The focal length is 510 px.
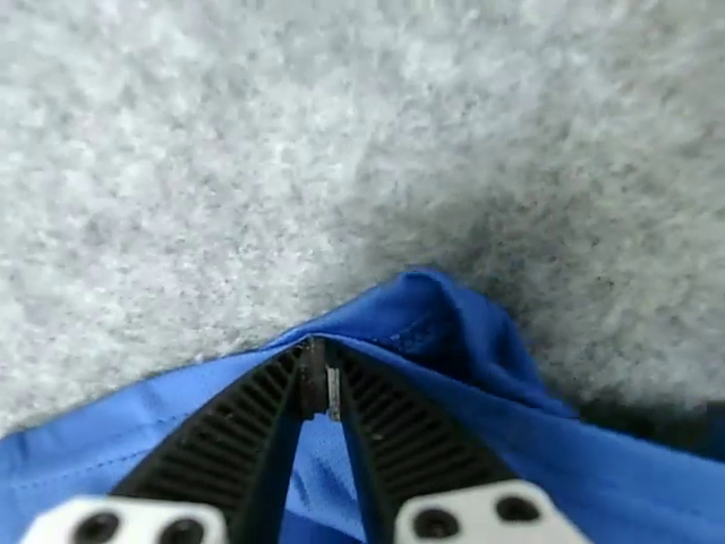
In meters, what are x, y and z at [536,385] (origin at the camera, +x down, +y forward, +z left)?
(0.037, 0.161, -0.058)

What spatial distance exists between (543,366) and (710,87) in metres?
0.111

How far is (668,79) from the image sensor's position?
0.482 feet

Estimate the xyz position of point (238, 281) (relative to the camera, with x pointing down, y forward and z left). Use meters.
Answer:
(0.005, 0.184, 0.040)

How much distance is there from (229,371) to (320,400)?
0.073 metres

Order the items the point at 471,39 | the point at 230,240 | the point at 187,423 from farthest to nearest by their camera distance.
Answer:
1. the point at 230,240
2. the point at 471,39
3. the point at 187,423

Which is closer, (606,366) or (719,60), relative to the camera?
(719,60)

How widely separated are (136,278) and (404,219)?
98 millimetres

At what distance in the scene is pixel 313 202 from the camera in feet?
0.546

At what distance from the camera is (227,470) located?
8.7 centimetres

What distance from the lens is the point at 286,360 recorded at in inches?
4.85

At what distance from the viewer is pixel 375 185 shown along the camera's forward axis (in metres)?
0.163

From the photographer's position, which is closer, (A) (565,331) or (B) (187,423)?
(B) (187,423)

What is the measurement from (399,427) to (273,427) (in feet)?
0.079

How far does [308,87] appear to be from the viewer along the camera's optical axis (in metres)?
0.147

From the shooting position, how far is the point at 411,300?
16.2cm

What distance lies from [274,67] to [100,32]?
4.9 cm

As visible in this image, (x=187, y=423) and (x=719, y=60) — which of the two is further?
(x=719, y=60)

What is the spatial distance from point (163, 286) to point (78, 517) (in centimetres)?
12.1

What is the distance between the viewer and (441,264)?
17.8cm

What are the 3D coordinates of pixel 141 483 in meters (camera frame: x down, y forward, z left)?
(0.034, 0.082, 0.033)

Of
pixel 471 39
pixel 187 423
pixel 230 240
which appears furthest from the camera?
pixel 230 240

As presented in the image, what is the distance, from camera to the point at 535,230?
0.560 feet
